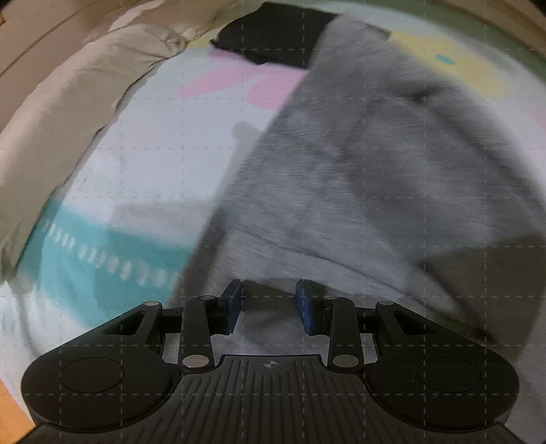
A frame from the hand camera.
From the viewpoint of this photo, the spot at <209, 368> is 6.1 cm away.
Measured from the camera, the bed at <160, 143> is 26.7 cm away.
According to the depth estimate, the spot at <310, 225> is 17.4 cm from the camera.
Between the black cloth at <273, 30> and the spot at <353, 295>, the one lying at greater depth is the black cloth at <273, 30>.
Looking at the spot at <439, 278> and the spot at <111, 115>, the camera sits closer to the spot at <439, 278>.
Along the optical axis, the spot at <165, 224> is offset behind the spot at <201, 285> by 5.0 cm.
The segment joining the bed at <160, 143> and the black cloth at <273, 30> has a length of 26.6 cm.
